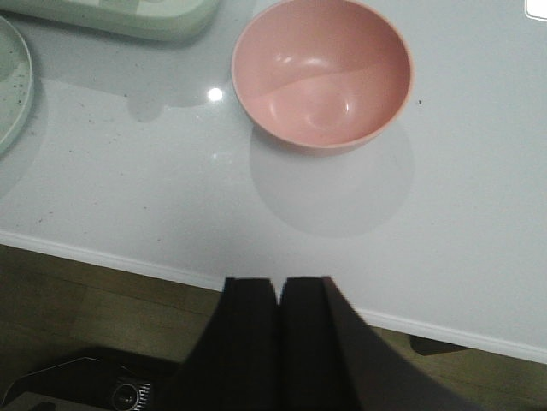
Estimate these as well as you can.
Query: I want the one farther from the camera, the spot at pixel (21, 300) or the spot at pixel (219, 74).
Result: The more distant is the spot at pixel (21, 300).
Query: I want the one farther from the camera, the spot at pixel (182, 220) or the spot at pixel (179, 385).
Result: The more distant is the spot at pixel (182, 220).
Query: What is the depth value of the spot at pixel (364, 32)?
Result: I'd estimate 0.335 meters.
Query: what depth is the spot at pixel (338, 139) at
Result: 0.337 meters, roughly.
